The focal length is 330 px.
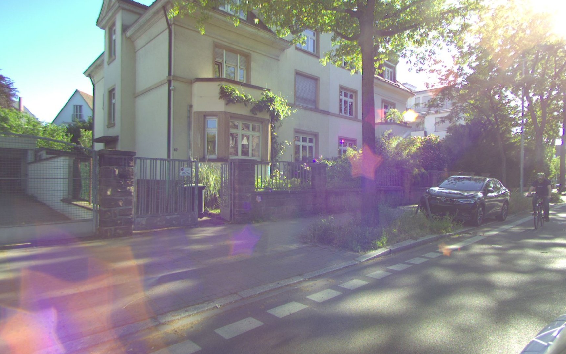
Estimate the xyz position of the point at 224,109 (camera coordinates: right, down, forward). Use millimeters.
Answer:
(-2391, -2656, 13307)

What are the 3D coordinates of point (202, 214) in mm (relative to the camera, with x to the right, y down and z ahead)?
(-2608, 1156, 10507)

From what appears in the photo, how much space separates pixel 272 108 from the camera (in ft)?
48.0

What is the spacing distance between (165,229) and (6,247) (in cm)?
291

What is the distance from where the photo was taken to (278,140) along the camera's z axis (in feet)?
55.6

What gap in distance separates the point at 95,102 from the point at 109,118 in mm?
5953

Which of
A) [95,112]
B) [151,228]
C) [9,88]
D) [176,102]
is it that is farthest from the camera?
[9,88]

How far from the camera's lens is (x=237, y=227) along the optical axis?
8355 mm

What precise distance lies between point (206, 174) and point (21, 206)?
695 centimetres

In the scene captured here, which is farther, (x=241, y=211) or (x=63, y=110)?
(x=63, y=110)

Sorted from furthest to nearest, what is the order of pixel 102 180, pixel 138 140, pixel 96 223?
1. pixel 138 140
2. pixel 96 223
3. pixel 102 180

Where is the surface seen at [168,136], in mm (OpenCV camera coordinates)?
(-4617, -1592, 13123)

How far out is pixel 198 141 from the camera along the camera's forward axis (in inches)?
491

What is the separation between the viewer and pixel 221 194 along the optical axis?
10.3 m

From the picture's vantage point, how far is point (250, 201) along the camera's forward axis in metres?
9.49

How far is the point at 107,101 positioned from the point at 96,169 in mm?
12352

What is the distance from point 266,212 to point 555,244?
23.7 ft

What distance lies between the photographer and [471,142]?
85.6ft

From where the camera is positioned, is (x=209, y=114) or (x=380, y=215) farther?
(x=209, y=114)

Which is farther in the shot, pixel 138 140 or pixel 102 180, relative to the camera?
pixel 138 140

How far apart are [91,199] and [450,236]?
877 cm

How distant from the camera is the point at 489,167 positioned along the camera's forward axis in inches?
1017

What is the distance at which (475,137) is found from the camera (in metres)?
26.9
